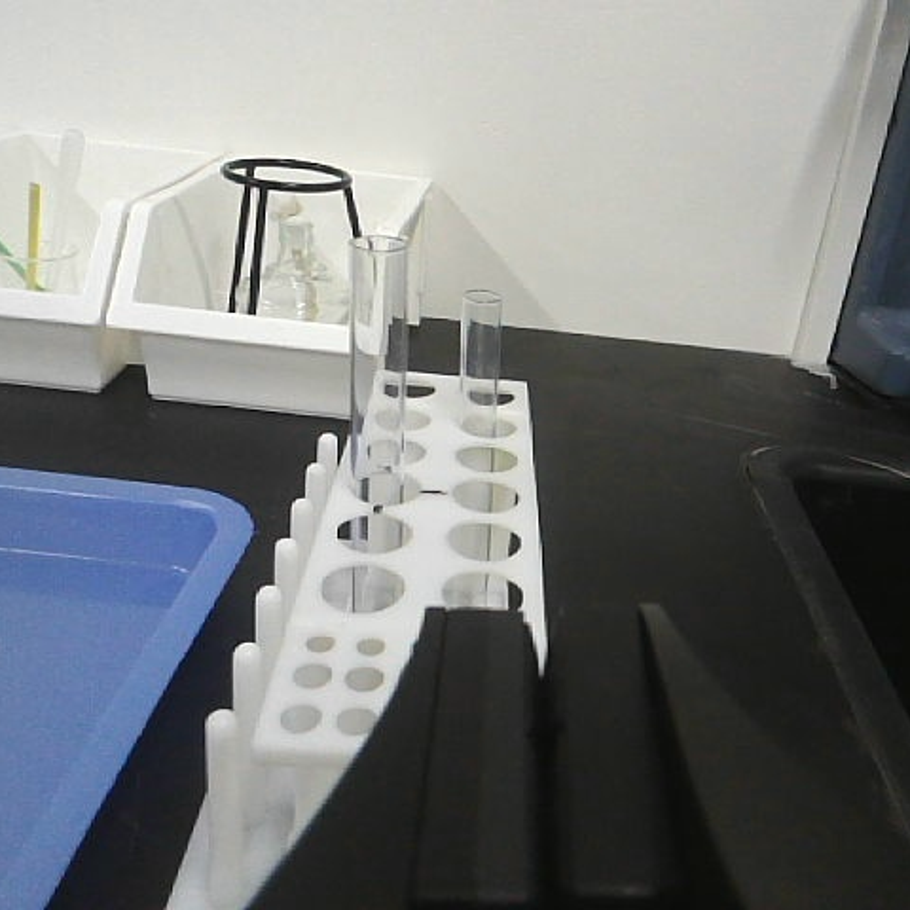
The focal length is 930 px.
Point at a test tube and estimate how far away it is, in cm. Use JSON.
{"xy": [482, 304], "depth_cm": 34.0}
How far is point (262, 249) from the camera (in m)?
0.59
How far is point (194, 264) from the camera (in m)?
0.62
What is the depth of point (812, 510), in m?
0.59
